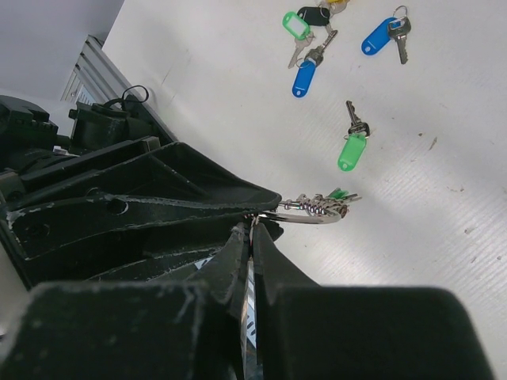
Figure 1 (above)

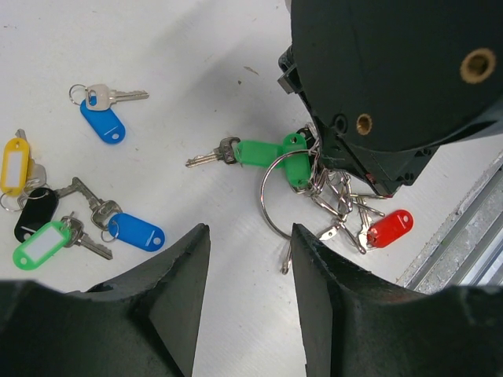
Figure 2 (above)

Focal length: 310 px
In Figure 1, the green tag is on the right.
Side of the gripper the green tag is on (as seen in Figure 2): left
